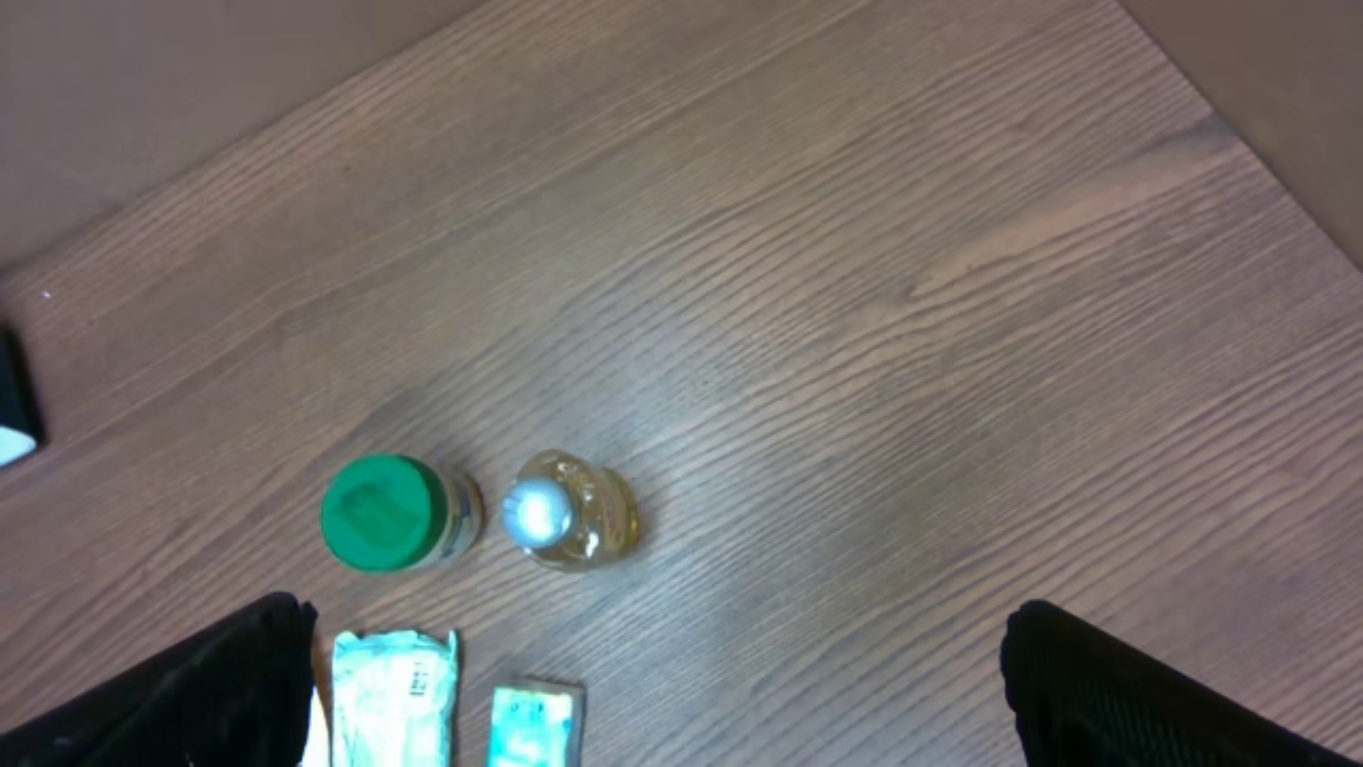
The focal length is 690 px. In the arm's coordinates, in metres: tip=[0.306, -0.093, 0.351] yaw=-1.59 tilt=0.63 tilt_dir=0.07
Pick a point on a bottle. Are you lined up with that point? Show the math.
Bottle: at (399, 518)
Where the gripper would land if lowered vertically: (712, 544)
Offset right in the picture ≈ -0.173 m
Offset up in the picture ≈ 0.014 m
Picture right, in the arm's axes = (cos(yaw), sin(yaw)) = (cos(-1.59), sin(-1.59)) = (-0.019, -1.000)
Picture up, in the arm's axes = (-sin(yaw), cos(yaw)) = (1.000, -0.019)
Move = offset right × picture right + offset up × picture up = -0.173 × (-0.019, -1.000) + 0.014 × (1.000, -0.019) = (0.017, 0.173) m
Goal = tip + move = (0.306, -0.093) + (0.017, 0.173) = (0.323, 0.080) m
Length of the move = √(0.017² + 0.173²) = 0.174 m
Lined up (within 0.02 m)? 0.174 ≥ 0.02, so no
